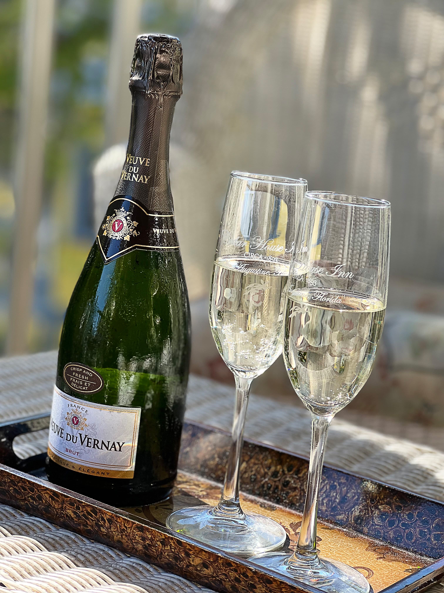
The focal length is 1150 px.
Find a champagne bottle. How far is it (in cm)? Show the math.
Position in the image: (128, 316)
Endpoints: (106, 501), (160, 35)
Size in pixels = √((160 - 106)² + (501 - 35)²) = 469 px
Actual size ≈ 30.5 cm
Distance from the camera = focal length × actual size / size in pixels = 1150 × 30.5 / 469 = 74.8 cm
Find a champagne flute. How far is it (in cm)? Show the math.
Position in the image: (246, 337)
Endpoints: (225, 550), (264, 177)
Size in pixels = √((264 - 225)² + (550 - 177)²) = 375 px
Actual size ≈ 22.5 cm
Distance from the camera = focal length × actual size / size in pixels = 1150 × 22.5 / 375 = 69.0 cm
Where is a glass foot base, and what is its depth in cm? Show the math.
Position in the image: (228, 530)
Endpoints: (166, 519), (285, 539)
Size in pixels = √((285 - 166)² + (539 - 519)²) = 121 px
Actual size ≈ 7.2 cm
Distance from the camera = focal length × actual size / size in pixels = 1150 × 7.2 / 121 = 68.4 cm
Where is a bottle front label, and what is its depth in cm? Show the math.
Position in the image: (93, 436)
Endpoints: (51, 417), (134, 455)
Size in pixels = √((134 - 51)² + (455 - 417)²) = 91 px
Actual size ≈ 5.6 cm
Distance from the camera = focal length × actual size / size in pixels = 1150 × 5.6 / 91 = 70.8 cm
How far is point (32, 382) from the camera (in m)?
0.979
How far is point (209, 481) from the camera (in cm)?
79.3
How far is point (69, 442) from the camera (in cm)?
70.2
